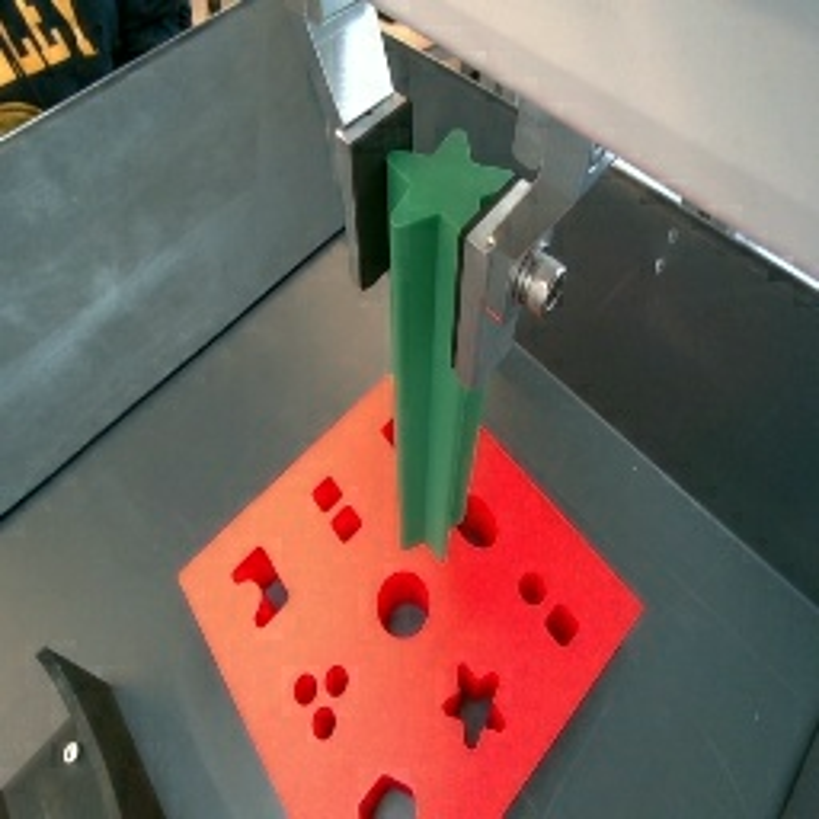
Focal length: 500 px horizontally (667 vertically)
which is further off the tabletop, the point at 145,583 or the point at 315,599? point at 315,599
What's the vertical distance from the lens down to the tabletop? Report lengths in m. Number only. 0.380
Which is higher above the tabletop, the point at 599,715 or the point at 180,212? point at 180,212
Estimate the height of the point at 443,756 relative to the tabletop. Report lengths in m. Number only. 0.048
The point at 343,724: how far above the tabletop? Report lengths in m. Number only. 0.049
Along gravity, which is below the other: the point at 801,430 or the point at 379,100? point at 801,430
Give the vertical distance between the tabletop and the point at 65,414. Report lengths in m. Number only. 0.023
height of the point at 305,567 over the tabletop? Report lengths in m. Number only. 0.049
